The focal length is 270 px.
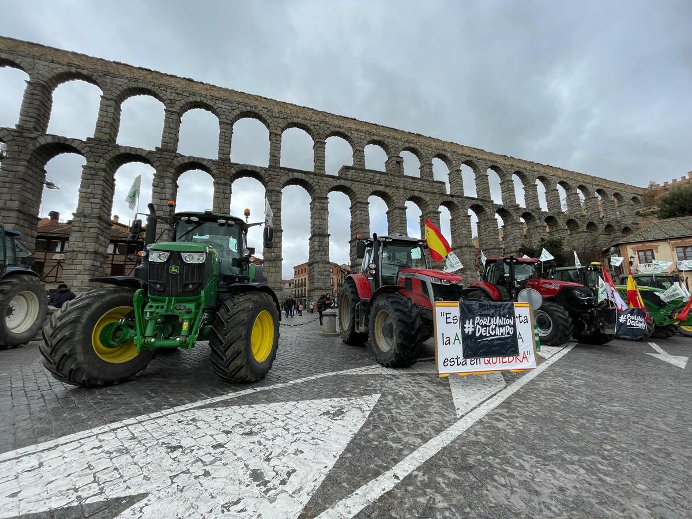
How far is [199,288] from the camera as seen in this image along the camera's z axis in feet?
11.7

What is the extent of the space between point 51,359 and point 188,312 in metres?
1.48

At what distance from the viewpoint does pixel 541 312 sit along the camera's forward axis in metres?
7.72

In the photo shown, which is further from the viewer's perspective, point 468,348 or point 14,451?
point 468,348

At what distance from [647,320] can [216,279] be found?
1142 cm

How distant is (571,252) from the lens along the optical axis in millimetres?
27250

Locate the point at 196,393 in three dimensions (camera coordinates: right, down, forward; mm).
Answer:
(-1874, 1679, 3398)

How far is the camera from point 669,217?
36.9 metres

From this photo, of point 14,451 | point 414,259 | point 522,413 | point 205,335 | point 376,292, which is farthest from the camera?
point 414,259

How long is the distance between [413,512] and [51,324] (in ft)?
13.8

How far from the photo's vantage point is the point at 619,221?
111ft

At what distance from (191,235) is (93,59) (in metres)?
23.5

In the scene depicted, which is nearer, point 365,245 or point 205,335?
point 205,335

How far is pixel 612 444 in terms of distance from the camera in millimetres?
2318

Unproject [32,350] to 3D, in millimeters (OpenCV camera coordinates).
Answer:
(-7050, 2056, 6105)

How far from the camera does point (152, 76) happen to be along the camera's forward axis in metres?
19.6

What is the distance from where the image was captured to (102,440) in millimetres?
2281

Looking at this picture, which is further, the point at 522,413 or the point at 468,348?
the point at 468,348

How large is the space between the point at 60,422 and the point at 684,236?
40771mm

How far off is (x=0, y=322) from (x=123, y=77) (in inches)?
815

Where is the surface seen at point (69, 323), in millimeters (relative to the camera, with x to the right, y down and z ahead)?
(-3186, 741, 3127)

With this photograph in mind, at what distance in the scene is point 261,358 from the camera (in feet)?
13.6

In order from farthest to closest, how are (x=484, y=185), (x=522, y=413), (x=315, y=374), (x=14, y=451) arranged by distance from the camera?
(x=484, y=185), (x=315, y=374), (x=522, y=413), (x=14, y=451)
